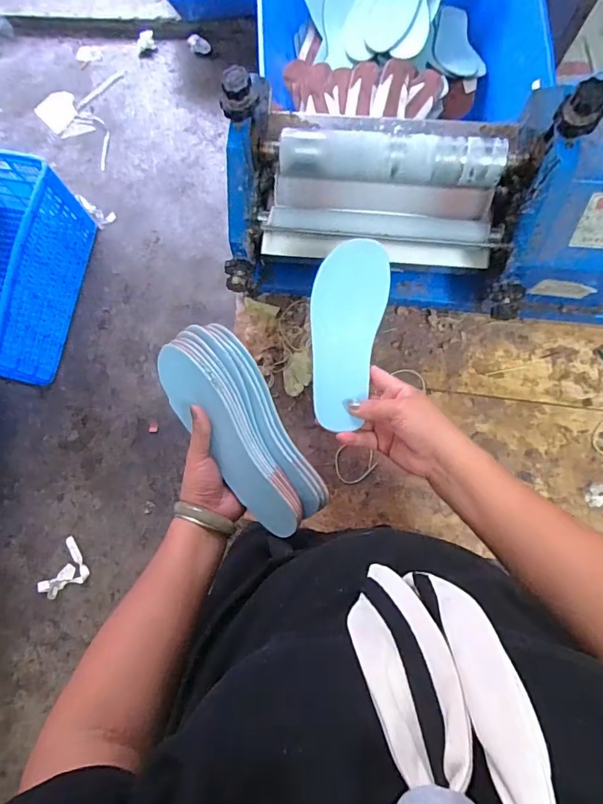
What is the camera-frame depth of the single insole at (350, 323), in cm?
51.8
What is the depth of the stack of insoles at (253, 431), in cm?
50.1
